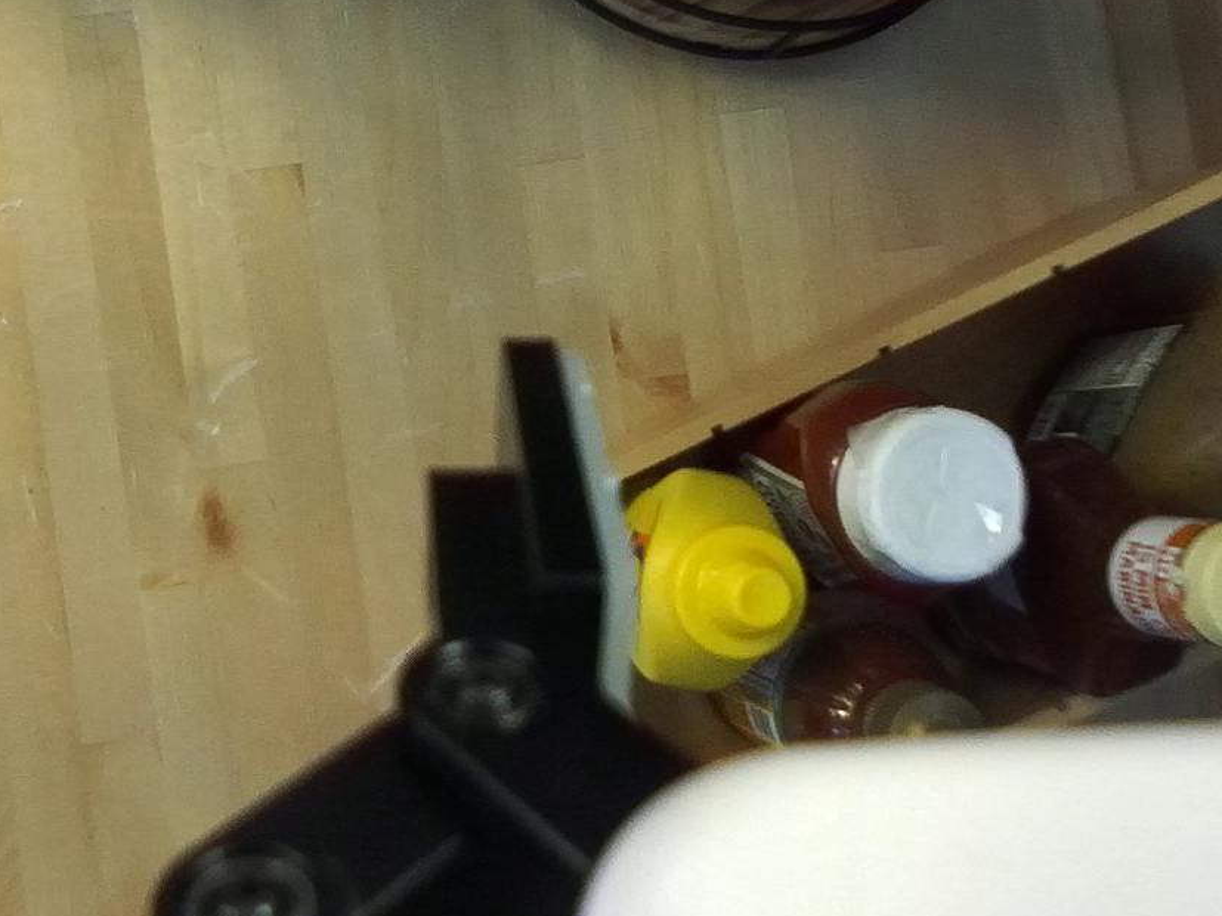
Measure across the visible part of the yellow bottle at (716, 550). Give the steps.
True size ≈ 6.8 cm
Opposite edges: (712, 472), (723, 687)
Apparent size = √((723 - 712)² + (687 - 472)²) = 215 px
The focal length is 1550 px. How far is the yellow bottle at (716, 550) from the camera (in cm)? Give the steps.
Depth = focal length · true size / apparent size = 1550 · 6.8 / 215 = 49.0 cm
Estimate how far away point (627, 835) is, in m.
0.092
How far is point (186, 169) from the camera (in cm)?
60.2
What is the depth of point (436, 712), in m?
0.113
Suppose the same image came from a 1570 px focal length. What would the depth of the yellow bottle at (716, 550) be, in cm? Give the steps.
Depth = focal length · true size / apparent size = 1570 · 6.8 / 215 = 49.7 cm
